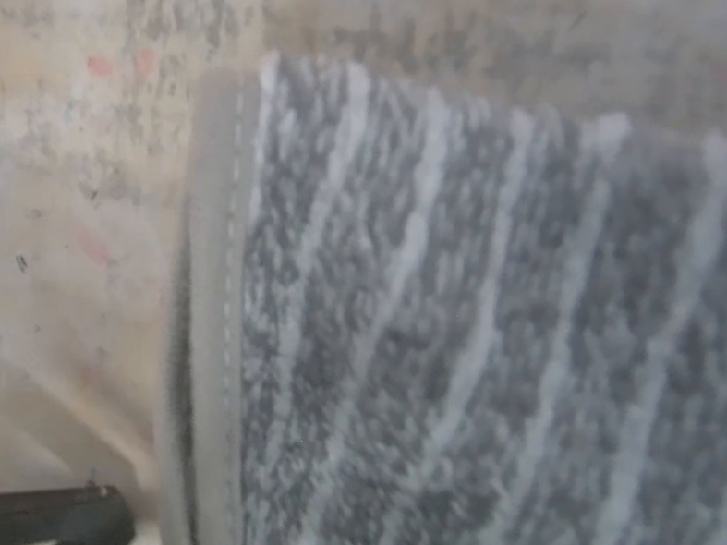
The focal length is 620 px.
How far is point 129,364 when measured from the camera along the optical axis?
133 mm

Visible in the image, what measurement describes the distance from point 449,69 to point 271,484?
7.3cm

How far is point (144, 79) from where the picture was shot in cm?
12.0

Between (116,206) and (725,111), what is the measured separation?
0.10 metres

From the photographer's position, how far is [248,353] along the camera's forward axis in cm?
10.6

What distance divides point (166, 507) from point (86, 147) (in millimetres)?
72

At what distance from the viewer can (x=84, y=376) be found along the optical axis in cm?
13.5

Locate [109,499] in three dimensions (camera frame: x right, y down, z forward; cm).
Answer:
(-5.7, 4.8, 12.9)

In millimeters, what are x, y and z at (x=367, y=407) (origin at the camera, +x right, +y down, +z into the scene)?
(-1, 21, 108)

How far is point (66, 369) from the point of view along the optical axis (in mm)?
136

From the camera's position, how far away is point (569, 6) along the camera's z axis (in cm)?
11.0

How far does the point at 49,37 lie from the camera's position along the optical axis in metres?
0.12

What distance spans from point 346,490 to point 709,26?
0.09 metres

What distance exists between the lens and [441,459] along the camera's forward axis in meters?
0.11

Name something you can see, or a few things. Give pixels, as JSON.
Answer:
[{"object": "dishcloth", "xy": [644, 437]}]
